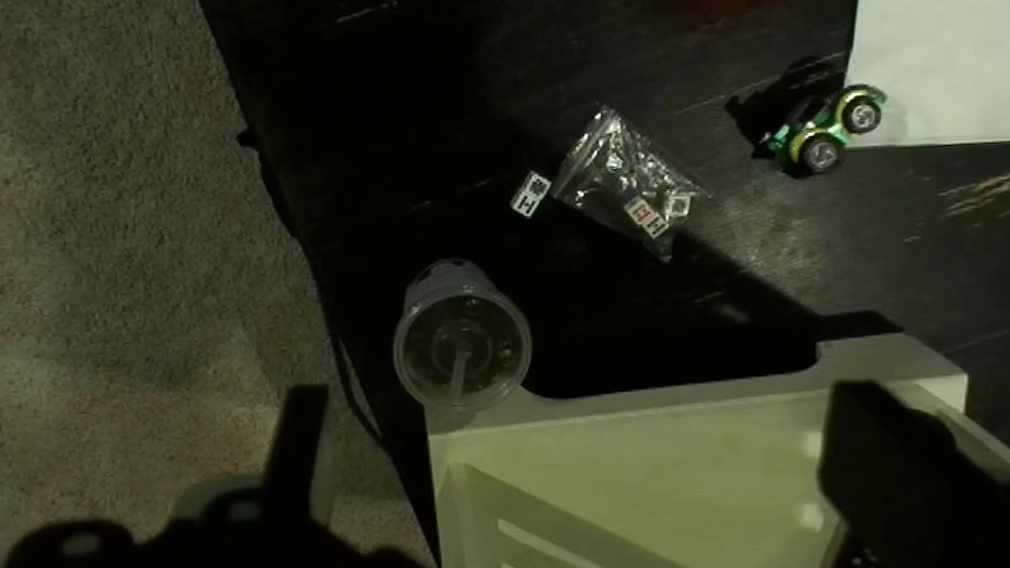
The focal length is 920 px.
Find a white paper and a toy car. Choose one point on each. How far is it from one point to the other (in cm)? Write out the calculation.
White paper: at (968, 1), depth: about 69.2 cm
Toy car: at (806, 143), depth: about 66.7 cm
Gap across the image: about 17.3 cm
Depth gap = 69.2 - 66.7 = 2.5 cm
Total distance = sqrt(gap across the image^2 + depth gap^2) = sqrt(17.3^2 + 2.5^2) = 17.5 cm
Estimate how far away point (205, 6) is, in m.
0.670
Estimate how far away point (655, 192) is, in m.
0.724
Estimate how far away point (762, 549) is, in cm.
75.5
